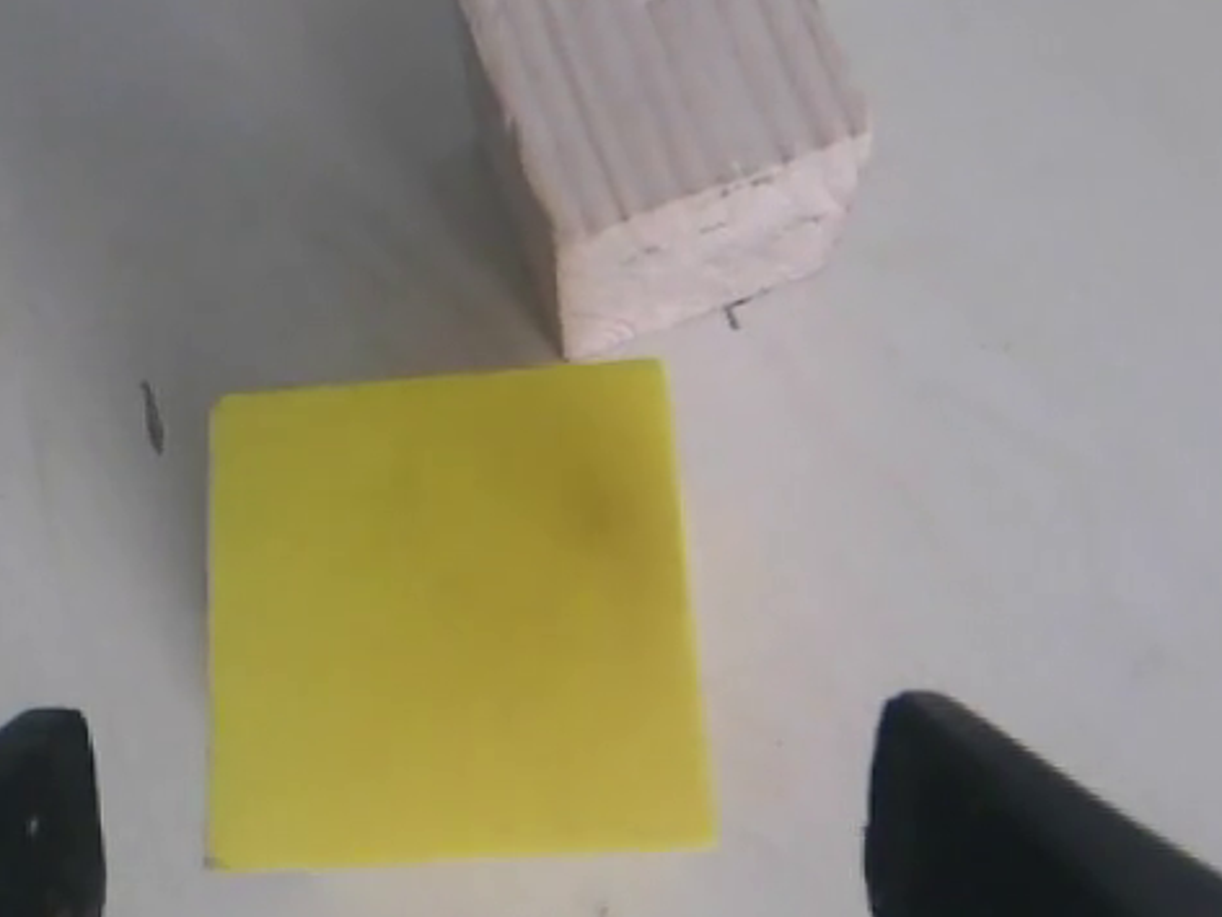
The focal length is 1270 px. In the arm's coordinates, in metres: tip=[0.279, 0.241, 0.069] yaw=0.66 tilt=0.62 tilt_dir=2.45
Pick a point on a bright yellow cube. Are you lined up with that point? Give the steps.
Bright yellow cube: pixel (454, 659)
Going straight down, the gripper lands at: (517, 788)
Gap right in the image ≈ -0.008 m
Gap up in the image ≈ 0.015 m
Image right, in the arm's axes = (cos(yaw), sin(yaw)) = (cos(0.66), sin(0.66)) = (0.790, 0.613)
Image up, in the arm's axes = (-sin(yaw), cos(yaw)) = (-0.613, 0.790)
Move = gap right × image right + gap up × image up = -0.008 × (0.790, 0.613) + 0.015 × (-0.613, 0.790) = (-0.016, 0.007) m
Target = tip + move = (0.279, 0.241) + (-0.016, 0.007) = (0.263, 0.248) m
Distance to move = √((-0.016)² + 0.007²) = 0.017 m
Lined up (within 0.02 m)? 0.017 < 0.02, so yes
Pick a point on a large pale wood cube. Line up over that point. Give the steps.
Large pale wood cube: pixel (666, 99)
Going straight down, the gripper lands at: (517, 788)
Gap right in the image ≈ 0.020 m
Gap up in the image ≈ 0.098 m
Image right, in the arm's axes = (cos(yaw), sin(yaw)) = (cos(0.66), sin(0.66)) = (0.790, 0.613)
Image up, in the arm's axes = (-sin(yaw), cos(yaw)) = (-0.613, 0.790)
Move = gap right × image right + gap up × image up = 0.020 × (0.790, 0.613) + 0.098 × (-0.613, 0.790) = (-0.044, 0.090) m
Target = tip + move = (0.279, 0.241) + (-0.044, 0.090) = (0.235, 0.331) m
Distance to move = √((-0.044)² + 0.090²) = 0.100 m
Lined up to begin with (within 0.02 m)? 0.100 ≥ 0.02, so no
